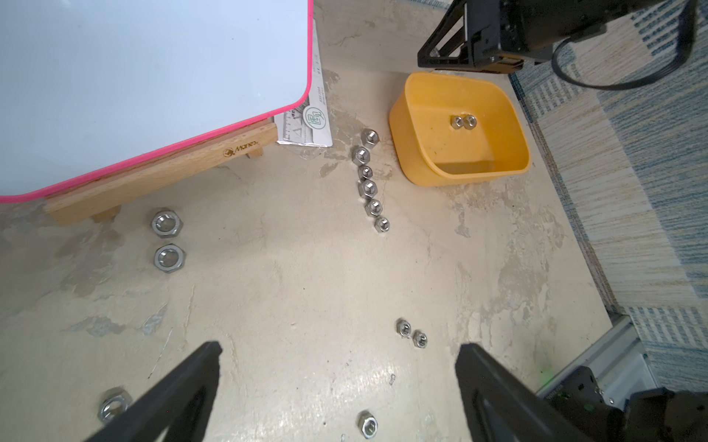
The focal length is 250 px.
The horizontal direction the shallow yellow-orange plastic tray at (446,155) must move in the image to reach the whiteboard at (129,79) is left.
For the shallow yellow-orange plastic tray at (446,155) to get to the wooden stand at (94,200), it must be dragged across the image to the left.
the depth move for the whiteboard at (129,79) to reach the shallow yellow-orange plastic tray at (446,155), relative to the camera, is farther
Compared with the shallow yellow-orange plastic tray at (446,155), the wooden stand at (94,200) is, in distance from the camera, closer.
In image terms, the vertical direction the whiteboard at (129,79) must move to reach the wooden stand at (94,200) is down.
